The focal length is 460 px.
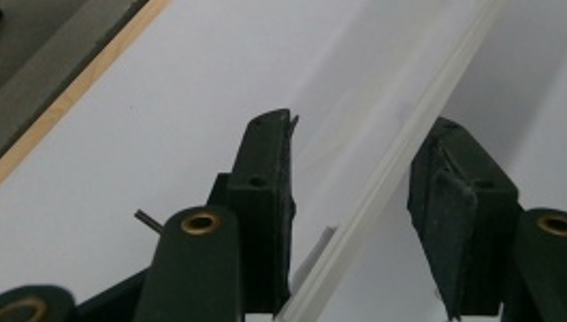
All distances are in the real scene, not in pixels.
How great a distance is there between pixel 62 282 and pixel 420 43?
0.31 meters

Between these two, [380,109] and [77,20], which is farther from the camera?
[77,20]

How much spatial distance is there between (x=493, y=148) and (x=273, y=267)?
251 millimetres

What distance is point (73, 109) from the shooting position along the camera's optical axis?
1.379 feet

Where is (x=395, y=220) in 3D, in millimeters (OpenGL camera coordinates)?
(70, -37, -289)

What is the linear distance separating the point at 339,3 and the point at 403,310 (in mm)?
250

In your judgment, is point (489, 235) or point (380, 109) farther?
point (380, 109)

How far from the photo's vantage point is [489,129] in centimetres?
29.7

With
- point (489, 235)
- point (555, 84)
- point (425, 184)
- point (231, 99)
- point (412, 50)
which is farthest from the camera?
point (231, 99)

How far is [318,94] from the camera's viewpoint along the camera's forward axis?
1.143 feet

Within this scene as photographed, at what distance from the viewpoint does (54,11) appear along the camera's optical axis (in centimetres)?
157.0

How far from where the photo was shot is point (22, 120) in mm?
1365

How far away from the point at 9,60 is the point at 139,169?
4.675 feet

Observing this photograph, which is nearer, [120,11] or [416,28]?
[416,28]

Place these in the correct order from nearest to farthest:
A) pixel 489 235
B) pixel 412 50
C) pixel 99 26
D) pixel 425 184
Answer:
pixel 489 235, pixel 425 184, pixel 412 50, pixel 99 26

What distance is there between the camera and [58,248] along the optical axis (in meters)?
0.36

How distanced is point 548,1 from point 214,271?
360 millimetres

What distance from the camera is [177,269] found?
0.208ft

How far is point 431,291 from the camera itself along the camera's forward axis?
0.27 metres

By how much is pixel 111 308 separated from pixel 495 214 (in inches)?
2.35

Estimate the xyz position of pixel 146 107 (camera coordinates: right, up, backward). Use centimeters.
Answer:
(-11.6, 4.6, -39.6)

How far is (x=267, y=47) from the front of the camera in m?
0.39

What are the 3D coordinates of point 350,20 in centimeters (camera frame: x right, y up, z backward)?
(5.6, 11.6, -37.3)
